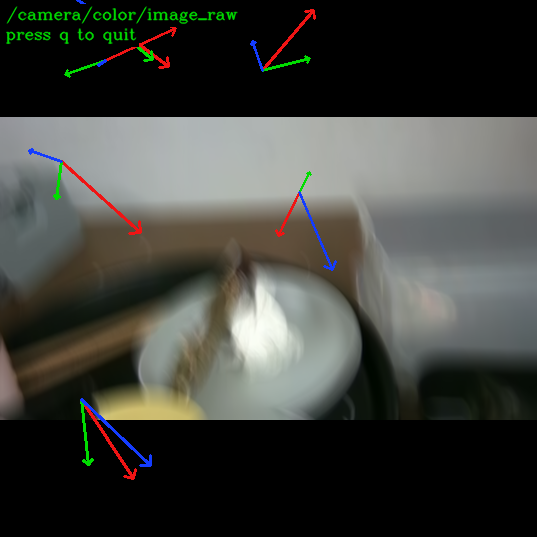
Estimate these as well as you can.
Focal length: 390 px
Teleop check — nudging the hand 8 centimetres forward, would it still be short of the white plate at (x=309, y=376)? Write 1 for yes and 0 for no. 1
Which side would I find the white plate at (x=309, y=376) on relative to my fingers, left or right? right
